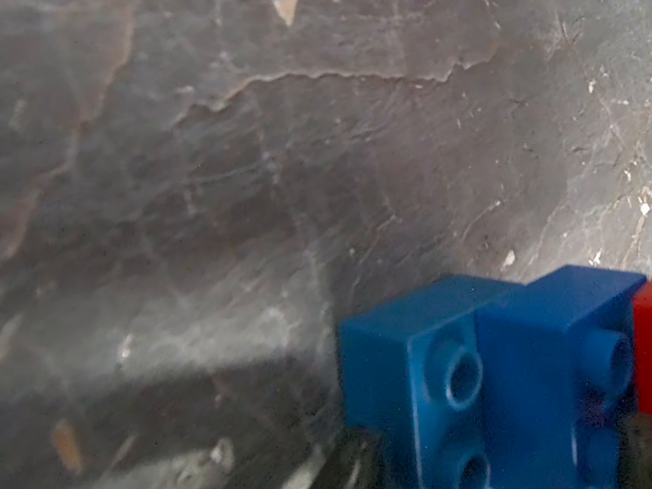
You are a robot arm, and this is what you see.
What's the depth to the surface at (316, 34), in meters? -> about 0.105 m
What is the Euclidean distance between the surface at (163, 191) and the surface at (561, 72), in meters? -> about 0.106 m
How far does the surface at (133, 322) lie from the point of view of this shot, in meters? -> about 0.095 m
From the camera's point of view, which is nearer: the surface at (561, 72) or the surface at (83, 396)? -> the surface at (83, 396)
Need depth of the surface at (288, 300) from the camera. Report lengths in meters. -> about 0.108 m
